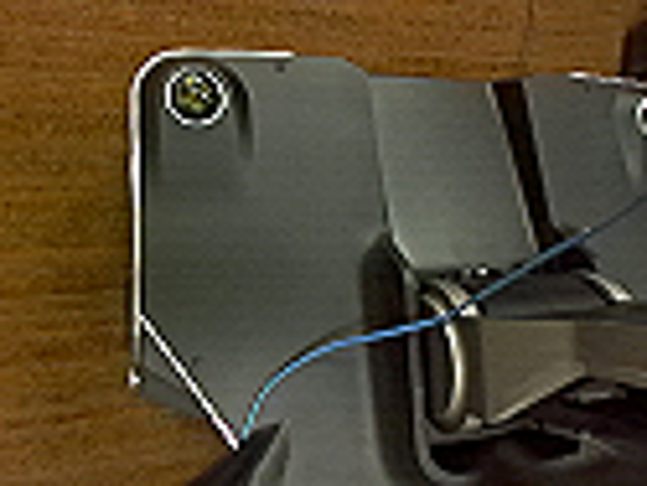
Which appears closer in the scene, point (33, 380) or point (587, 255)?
point (587, 255)

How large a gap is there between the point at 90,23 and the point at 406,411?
1.908ft

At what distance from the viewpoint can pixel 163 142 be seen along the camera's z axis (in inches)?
16.84

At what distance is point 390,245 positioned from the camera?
0.452 meters

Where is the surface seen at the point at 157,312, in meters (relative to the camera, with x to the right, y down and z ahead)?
(-0.138, 0.059, 0.402)

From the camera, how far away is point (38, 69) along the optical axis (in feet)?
1.944

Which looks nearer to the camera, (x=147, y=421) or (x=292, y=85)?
(x=292, y=85)

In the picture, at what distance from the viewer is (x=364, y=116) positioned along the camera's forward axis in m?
0.482

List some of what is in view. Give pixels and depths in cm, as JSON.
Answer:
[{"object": "brown wood floor", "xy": [23, 261], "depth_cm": 59.7}]

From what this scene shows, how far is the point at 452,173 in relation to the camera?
529 millimetres

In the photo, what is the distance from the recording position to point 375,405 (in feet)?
1.335

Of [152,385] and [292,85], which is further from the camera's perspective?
[292,85]

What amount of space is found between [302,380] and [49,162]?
1.458 feet

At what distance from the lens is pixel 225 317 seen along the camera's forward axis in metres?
0.412

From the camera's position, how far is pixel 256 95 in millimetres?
461

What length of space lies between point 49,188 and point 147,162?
271mm

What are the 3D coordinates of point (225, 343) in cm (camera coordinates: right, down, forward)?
(-8.3, 8.6, 40.7)

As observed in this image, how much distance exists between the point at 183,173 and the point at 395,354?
0.816 ft
